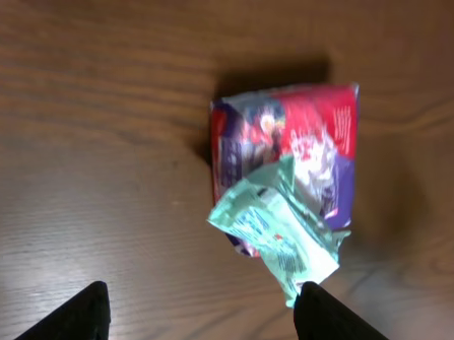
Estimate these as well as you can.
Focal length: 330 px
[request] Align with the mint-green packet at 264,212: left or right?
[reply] right
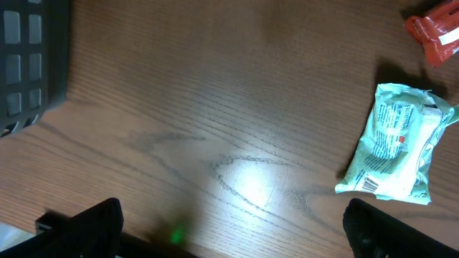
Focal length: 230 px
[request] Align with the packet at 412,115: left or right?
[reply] right
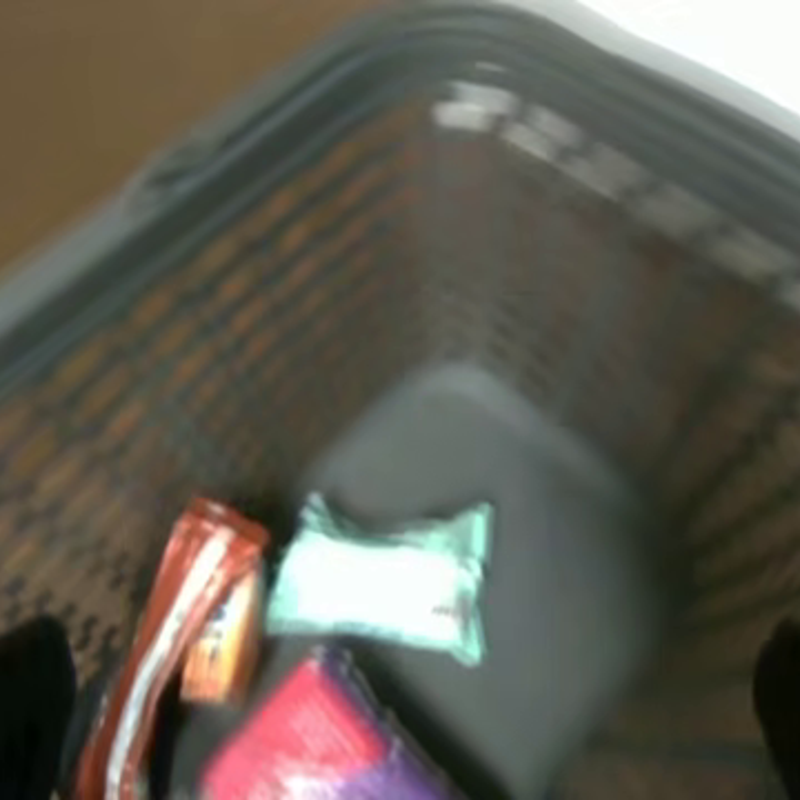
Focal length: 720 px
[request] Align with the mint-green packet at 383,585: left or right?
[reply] left
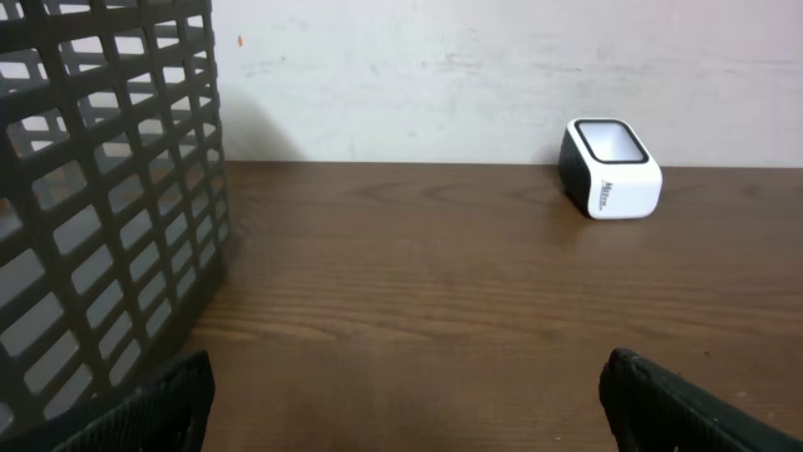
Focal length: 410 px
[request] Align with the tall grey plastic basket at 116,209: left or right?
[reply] left
